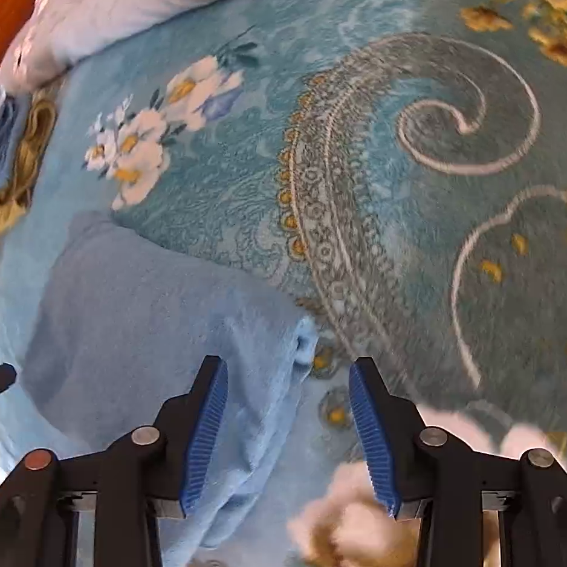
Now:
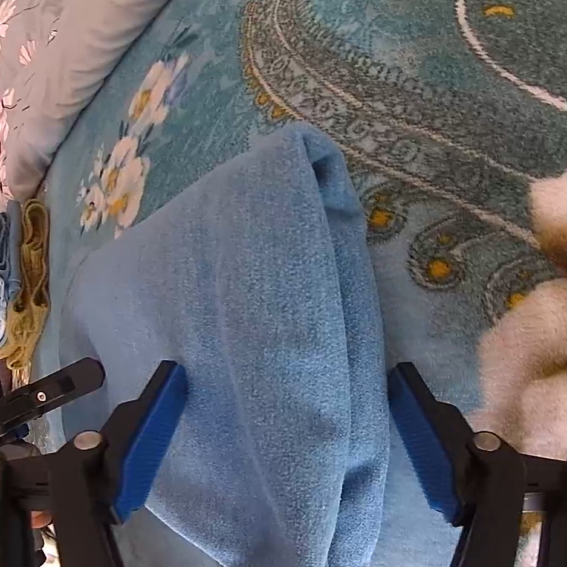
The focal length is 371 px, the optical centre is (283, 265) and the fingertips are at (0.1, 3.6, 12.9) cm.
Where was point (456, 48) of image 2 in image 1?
[440, 280]
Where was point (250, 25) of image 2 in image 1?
[308, 103]
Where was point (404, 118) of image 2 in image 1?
[372, 306]
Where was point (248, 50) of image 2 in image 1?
[295, 132]
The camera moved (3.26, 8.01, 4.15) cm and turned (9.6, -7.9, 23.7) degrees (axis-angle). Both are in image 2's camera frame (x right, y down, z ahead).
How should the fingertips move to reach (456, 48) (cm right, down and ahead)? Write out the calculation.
Same point in image 1: (440, 280)
Lens distortion: too large to triangulate
Estimated depth ~ 11.3 cm
Right of the camera ~ 6.6 cm
Down from the camera ~ -8.4 cm
From the fingertips = (right, down, depth) - fingertips = (6.6, -8.4, 11.3) - (0.1, 3.6, 12.9) = (6.5, -12.0, -1.6) cm
Between the fingers? no
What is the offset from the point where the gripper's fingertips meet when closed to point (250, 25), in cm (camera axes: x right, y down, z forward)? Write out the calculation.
Same point in image 1: (308, 103)
Lens distortion: too large to triangulate
Estimated depth ~ 19.8 cm
Right of the camera ~ -2.1 cm
Down from the camera ~ -15.2 cm
From the fingertips = (right, down, depth) - fingertips = (-2.1, -15.2, 19.8) - (0.1, 3.6, 12.9) = (-2.2, -18.8, 6.9) cm
Between the fingers? no
